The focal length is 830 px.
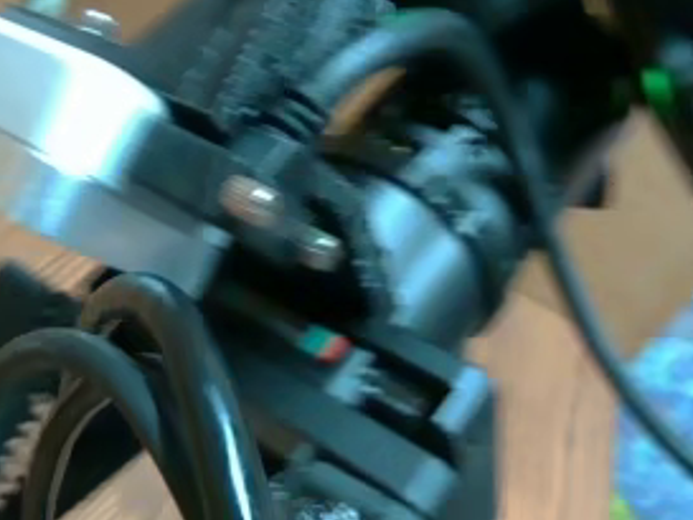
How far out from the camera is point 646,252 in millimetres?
924

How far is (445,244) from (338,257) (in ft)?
0.12

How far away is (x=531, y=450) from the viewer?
30.95 inches

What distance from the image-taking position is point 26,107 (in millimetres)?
111

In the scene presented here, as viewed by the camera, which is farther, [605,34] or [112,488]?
[112,488]

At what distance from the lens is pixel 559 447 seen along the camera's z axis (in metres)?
0.81

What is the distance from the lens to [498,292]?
0.19m

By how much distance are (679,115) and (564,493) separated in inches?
25.00

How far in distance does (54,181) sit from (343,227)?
5.3cm

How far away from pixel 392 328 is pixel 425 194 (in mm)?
37

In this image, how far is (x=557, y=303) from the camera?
98.0 cm

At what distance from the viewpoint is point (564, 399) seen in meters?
0.87

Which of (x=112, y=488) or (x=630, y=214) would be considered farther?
(x=630, y=214)

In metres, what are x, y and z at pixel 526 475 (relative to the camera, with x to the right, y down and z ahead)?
(0.163, 0.197, 0.754)

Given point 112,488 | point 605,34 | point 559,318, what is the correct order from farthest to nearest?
point 559,318 → point 112,488 → point 605,34

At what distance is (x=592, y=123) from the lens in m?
0.21

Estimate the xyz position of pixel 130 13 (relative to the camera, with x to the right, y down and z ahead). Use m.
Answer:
(-0.257, -0.291, 0.979)

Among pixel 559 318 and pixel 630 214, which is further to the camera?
pixel 559 318

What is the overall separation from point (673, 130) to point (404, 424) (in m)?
0.10

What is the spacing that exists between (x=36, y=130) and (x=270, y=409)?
6.3 centimetres

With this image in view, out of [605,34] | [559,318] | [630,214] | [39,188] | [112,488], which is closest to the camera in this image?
[39,188]

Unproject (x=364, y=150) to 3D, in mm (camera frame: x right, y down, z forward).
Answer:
(4, -24, 186)

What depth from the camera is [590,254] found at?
94.2cm
